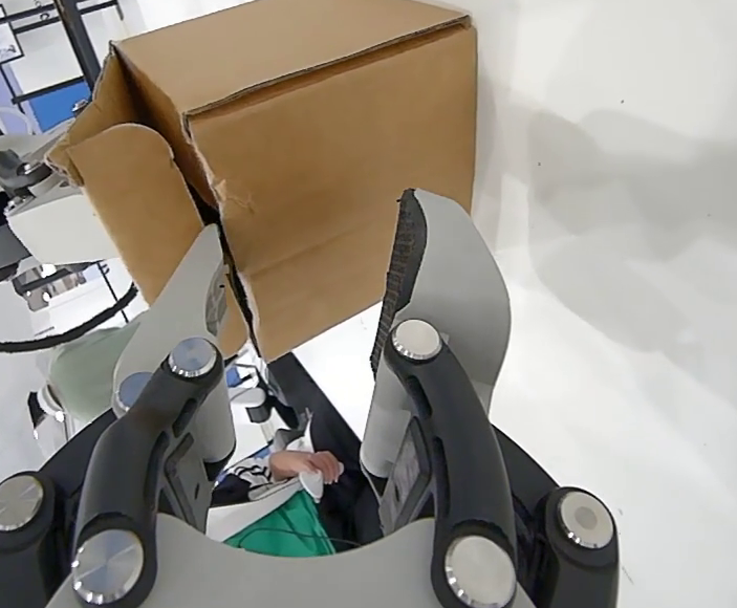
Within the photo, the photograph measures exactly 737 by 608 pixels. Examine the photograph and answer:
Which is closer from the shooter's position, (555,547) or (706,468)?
(555,547)

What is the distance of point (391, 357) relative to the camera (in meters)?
0.09

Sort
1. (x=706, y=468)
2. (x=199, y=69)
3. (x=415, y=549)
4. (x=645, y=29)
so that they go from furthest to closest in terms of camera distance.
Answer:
1. (x=706, y=468)
2. (x=199, y=69)
3. (x=645, y=29)
4. (x=415, y=549)

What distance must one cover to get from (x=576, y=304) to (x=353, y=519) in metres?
1.22

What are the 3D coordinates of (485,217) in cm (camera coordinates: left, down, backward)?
(-3.6, -2.7, -16.2)

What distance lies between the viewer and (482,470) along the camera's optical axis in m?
0.07

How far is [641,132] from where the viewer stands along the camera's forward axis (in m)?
0.10

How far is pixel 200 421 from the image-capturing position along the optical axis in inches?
3.34

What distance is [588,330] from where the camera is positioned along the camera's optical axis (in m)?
0.15

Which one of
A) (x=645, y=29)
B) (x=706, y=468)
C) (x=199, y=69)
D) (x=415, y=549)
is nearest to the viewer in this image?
(x=415, y=549)

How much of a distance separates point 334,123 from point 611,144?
0.06 m

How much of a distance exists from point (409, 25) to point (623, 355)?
104 mm

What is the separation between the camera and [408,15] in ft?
0.42

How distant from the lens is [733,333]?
0.362 feet

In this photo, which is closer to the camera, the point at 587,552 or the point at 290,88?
the point at 587,552

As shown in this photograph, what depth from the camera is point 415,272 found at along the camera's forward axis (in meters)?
0.10

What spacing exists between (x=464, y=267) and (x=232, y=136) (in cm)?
5.6

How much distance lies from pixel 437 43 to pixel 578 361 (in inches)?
3.99

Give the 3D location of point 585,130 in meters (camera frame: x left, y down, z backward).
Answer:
(-0.049, -0.039, -0.113)

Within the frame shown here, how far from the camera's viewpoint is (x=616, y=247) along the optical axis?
0.12 meters

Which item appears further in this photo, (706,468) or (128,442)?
(706,468)

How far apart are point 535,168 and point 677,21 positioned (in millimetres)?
52

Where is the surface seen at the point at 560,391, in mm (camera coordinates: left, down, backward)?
(-61, 28, -176)
